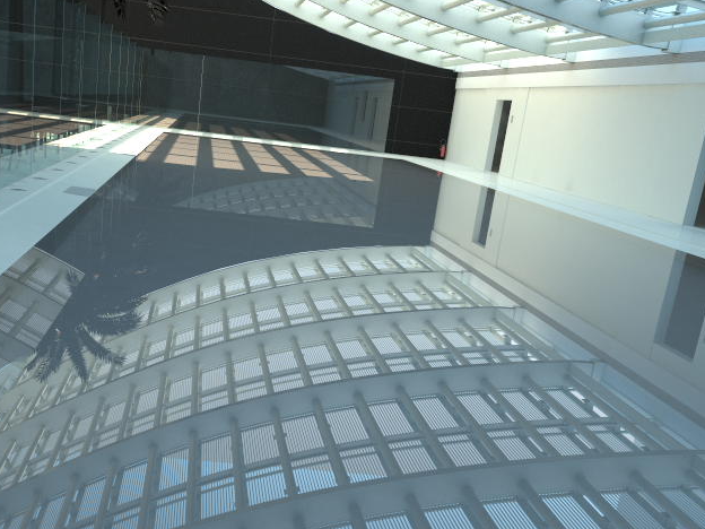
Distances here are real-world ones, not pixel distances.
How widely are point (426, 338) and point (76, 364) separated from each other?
265 centimetres

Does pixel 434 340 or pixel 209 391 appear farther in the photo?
pixel 434 340

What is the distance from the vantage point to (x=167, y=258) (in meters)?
8.80

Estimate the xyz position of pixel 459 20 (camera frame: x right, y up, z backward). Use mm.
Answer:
(2663, 6045, -27290)

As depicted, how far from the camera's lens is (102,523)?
3.16m

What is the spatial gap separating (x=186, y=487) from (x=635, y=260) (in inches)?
425

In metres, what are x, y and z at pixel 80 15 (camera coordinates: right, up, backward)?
(-4.95, 4.44, -18.81)

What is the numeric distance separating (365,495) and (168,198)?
34.7 feet

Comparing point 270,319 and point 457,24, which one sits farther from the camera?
point 457,24

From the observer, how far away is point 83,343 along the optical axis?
549 cm

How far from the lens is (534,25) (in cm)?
2556

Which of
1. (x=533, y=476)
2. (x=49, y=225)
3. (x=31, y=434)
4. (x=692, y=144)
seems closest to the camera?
(x=31, y=434)

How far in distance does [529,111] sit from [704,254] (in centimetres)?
1643

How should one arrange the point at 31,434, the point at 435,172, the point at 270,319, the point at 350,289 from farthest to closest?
the point at 435,172 → the point at 350,289 → the point at 270,319 → the point at 31,434

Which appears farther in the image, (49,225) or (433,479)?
(49,225)

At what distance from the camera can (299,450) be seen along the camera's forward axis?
13.7 ft

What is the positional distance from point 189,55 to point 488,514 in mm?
35354

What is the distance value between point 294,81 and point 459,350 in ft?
107

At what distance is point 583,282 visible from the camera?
10738mm

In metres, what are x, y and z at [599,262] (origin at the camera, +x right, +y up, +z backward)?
(3.03, -0.02, -12.68)

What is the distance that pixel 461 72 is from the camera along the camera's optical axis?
39816 millimetres

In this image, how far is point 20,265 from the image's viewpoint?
24.9ft

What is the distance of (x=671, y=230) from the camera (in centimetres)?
1893
